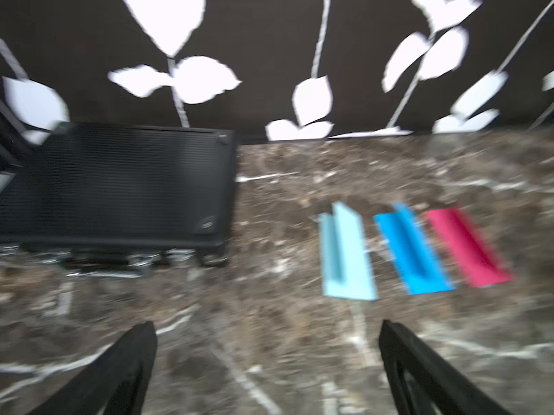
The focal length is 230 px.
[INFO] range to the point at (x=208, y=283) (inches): 11.7
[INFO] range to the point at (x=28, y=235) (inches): 9.9
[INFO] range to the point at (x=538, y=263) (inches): 14.0
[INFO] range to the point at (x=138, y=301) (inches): 10.9
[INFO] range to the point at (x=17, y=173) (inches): 11.4
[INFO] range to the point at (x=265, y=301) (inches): 11.4
